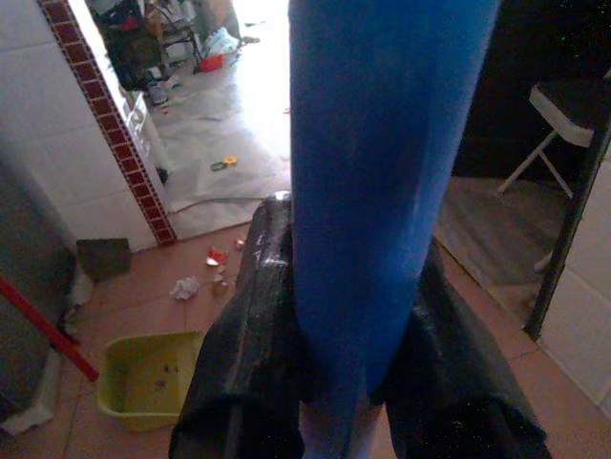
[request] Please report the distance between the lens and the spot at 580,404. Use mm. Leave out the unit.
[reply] 810
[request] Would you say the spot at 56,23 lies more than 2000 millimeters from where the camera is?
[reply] no
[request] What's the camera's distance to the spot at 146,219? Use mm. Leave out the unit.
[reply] 1356
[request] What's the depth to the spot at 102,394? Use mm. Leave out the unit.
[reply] 856
